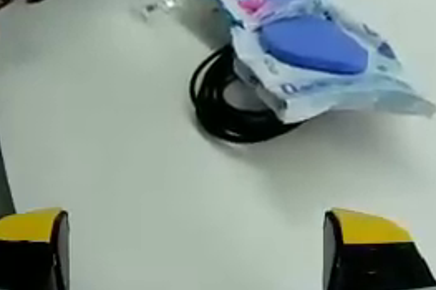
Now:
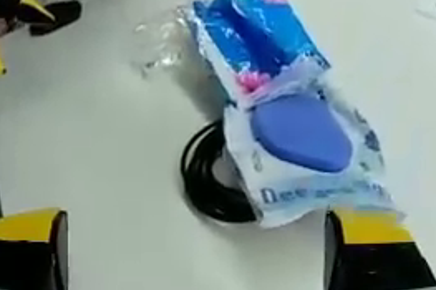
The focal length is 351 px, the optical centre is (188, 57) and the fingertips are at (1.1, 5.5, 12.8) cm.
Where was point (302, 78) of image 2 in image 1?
out of view
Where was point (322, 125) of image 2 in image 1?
[332, 37]
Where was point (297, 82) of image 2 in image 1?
[301, 1]
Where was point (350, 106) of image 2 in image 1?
[359, 22]
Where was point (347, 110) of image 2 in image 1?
[356, 25]
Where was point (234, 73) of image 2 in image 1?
out of view
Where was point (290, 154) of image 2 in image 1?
[304, 60]
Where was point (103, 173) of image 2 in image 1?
[108, 113]
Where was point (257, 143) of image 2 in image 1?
[268, 54]
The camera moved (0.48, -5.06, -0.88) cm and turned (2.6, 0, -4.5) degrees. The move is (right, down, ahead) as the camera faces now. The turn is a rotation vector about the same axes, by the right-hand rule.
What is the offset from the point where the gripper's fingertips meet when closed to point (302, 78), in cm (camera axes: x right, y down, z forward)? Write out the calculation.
Same point in image 1: out of view, so can't triangulate
Depth ≈ 30.1 cm
Right of the camera ≈ 10.1 cm
Down from the camera ≈ 1.9 cm
From the fingertips = (right, down, depth) - fingertips = (10.1, 1.9, 30.1) - (1.1, 5.5, 12.8) = (9.0, -3.6, 17.3) cm
Between the fingers? no
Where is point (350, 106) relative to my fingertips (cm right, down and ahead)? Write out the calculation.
Same point in image 1: (359, 22)
Lens distortion: too large to triangulate
Depth ≈ 29.6 cm
Right of the camera ≈ 14.9 cm
Down from the camera ≈ 4.6 cm
From the fingertips = (right, down, depth) - fingertips = (14.9, 4.6, 29.6) - (1.1, 5.5, 12.8) = (13.8, -0.9, 16.8) cm
Between the fingers? no
